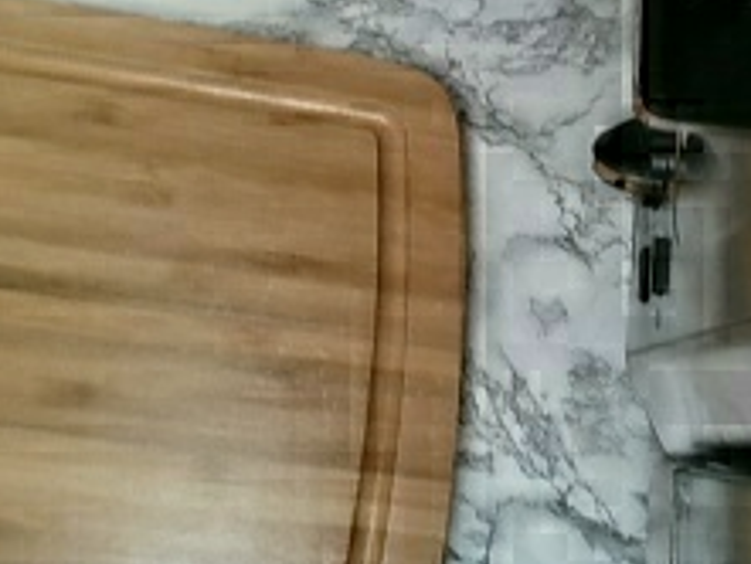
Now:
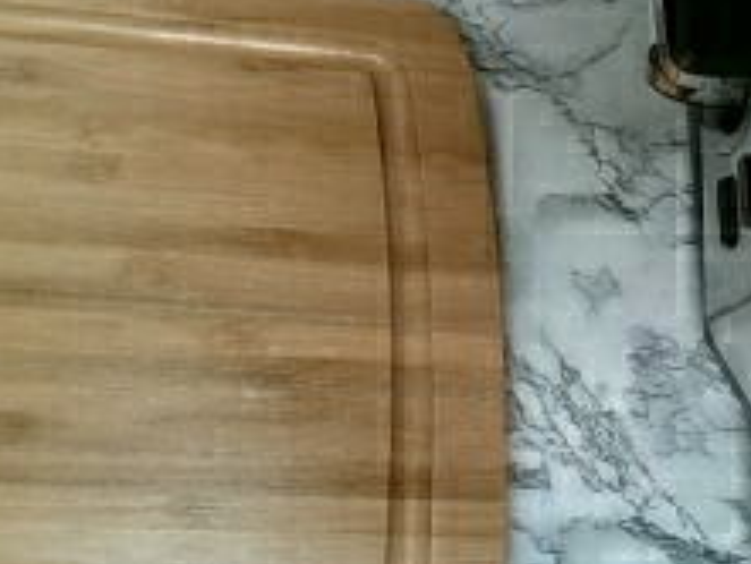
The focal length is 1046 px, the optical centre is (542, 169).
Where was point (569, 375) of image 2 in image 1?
[518, 383]
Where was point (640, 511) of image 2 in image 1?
[563, 496]
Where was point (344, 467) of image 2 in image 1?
[328, 444]
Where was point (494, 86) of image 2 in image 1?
[481, 141]
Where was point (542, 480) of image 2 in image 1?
[487, 465]
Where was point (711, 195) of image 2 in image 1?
[637, 257]
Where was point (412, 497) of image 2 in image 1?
[379, 472]
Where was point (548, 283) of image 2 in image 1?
[510, 308]
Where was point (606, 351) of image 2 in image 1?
[551, 367]
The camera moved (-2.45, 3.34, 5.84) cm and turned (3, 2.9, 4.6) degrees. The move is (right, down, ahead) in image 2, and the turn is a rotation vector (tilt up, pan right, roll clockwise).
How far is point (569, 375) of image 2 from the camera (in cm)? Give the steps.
Match in image 1: (518, 383)
Lens distortion: small
With the camera's turn undone = (518, 383) rotated by (-3, -2.9, -4.6) degrees = (484, 445)
Disparity in x = 484 - 569 = -85 px
Pixels from centre = 484 - 542 = -58 px
Depth = (focal length × move right - pixels from centre × move ahead) / disparity = (1046 × (-2.45) - (-58) × 5.84) / (-85) = (-2562.7 - (-338.72)) / (-85) = -2223.98 / (-85) = 26.2 cm
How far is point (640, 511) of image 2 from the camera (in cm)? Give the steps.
Match in image 1: (563, 496)
Lens distortion: small
With the camera's turn undone = (563, 496) rotated by (-3, -2.9, -4.6) degrees = (539, 556)
Disparity in x = 539 - 640 = -101 px
Pixels from centre = 539 - 542 = -3 px
Depth = (focal length × move right - pixels from centre × move ahead) / disparity = (1046 × (-2.45) - (-3) × 5.84) / (-101) = (-2562.7 - (-17.52)) / (-101) = -2545.18 / (-101) = 25.2 cm
